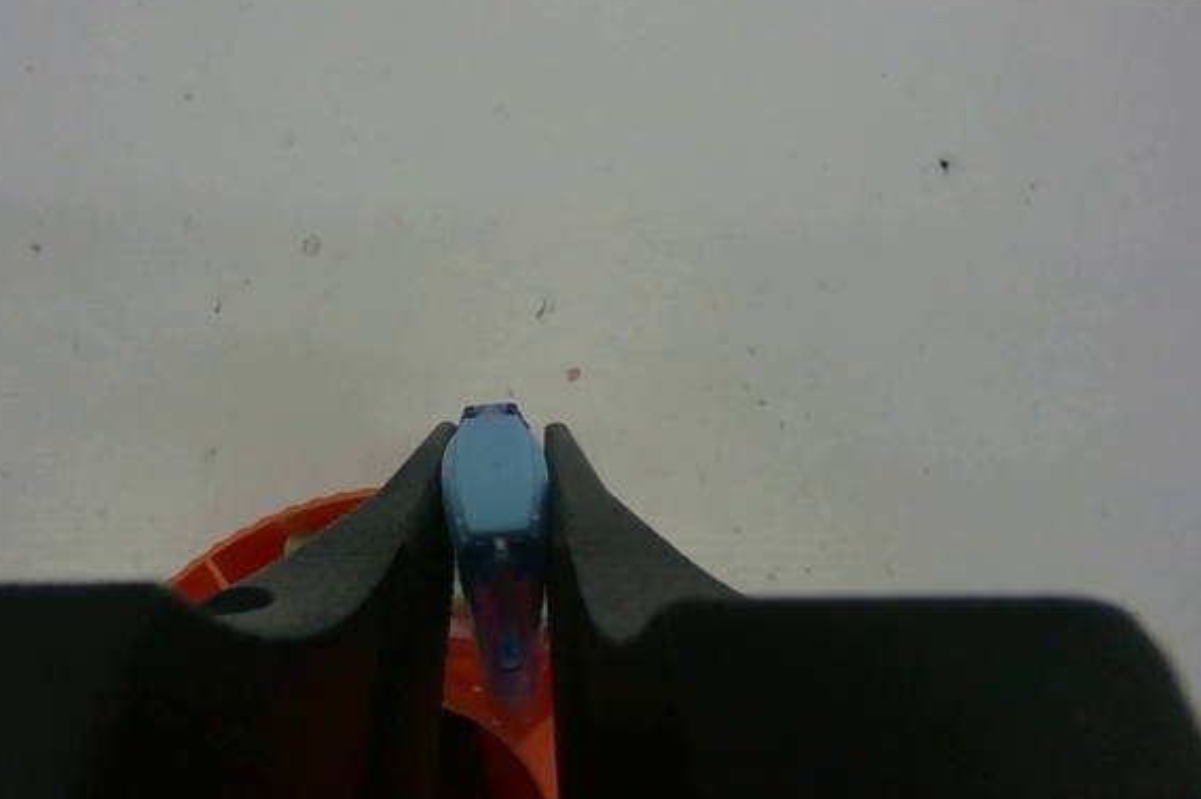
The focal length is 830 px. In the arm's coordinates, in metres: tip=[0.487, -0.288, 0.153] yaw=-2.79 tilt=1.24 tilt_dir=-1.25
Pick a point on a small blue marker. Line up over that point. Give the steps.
Small blue marker: pixel (493, 497)
Spot straight below the gripper: (494, 486)
Error right in the picture ≈ -0.003 m
Error up in the picture ≈ -0.010 m
Picture right, in the arm's axes = (cos(yaw), sin(yaw)) = (cos(-2.79), sin(-2.79)) = (-0.939, -0.344)
Picture up, in the arm's axes = (-sin(yaw), cos(yaw)) = (0.344, -0.939)
Move = error right × picture right + error up × picture up = -0.003 × (-0.939, -0.344) + (-0.010) × (0.344, -0.939) = (-0.001, 0.010) m
Goal = tip + move = (0.487, -0.288) + (-0.001, 0.010) = (0.486, -0.278) m
Length of the move = √((-0.001)² + 0.010²) = 0.010 m
Lined up to begin with (within 0.02 m)? 0.010 < 0.02, so yes
